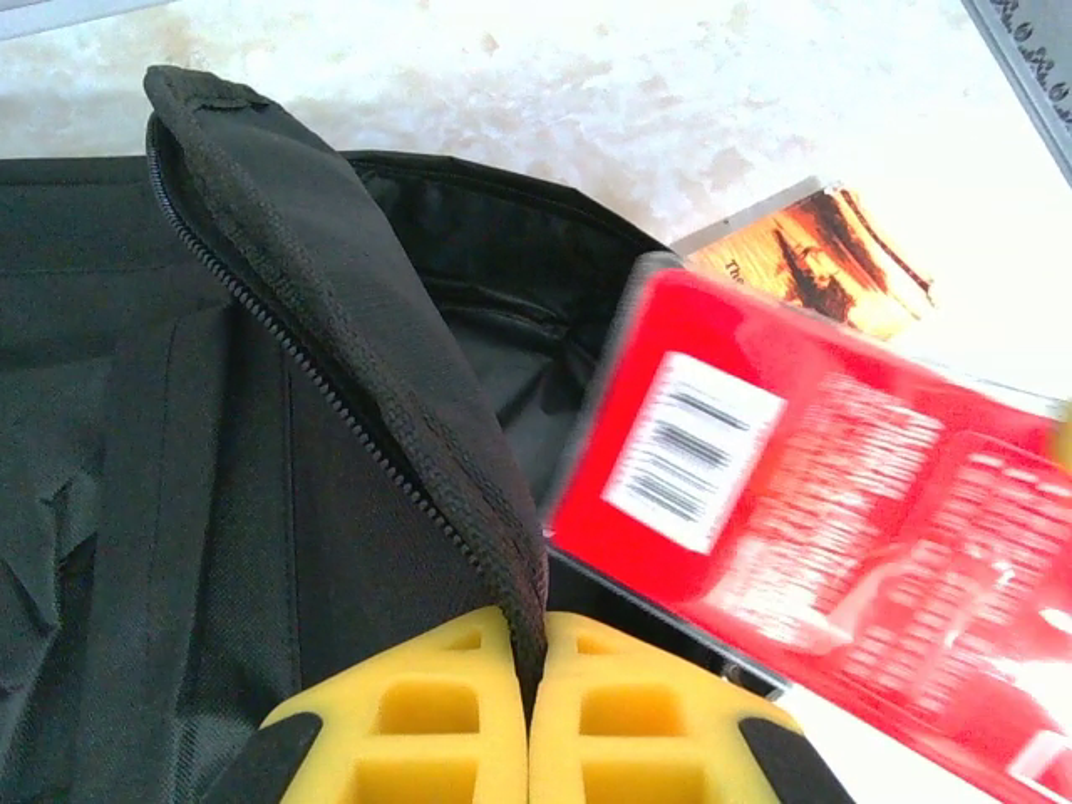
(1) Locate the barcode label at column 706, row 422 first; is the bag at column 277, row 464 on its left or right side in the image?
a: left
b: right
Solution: a
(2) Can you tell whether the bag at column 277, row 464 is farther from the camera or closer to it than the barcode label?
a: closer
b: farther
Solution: b
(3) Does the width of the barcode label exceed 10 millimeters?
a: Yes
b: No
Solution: a
